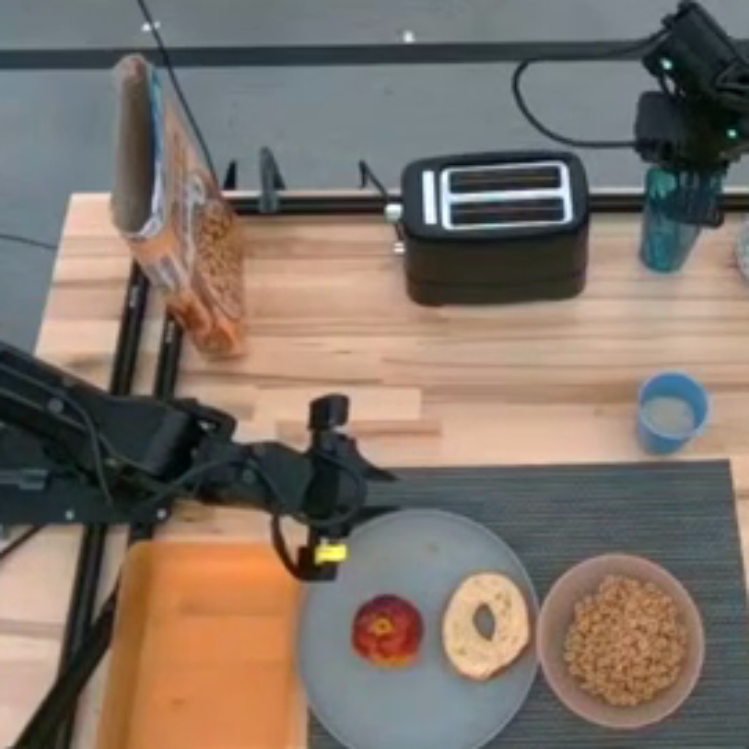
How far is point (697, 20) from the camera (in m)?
0.75
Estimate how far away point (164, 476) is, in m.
0.76
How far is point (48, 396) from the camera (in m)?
0.72
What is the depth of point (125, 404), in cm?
75.5
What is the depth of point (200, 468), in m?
0.76
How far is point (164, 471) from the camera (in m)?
0.76
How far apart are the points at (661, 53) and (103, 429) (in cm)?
57.9
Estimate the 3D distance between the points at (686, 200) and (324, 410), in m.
0.42
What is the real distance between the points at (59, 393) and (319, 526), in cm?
26.7
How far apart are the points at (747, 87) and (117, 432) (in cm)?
60.1
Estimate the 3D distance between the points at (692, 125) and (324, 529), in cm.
52.7
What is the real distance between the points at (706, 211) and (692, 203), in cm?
1.6
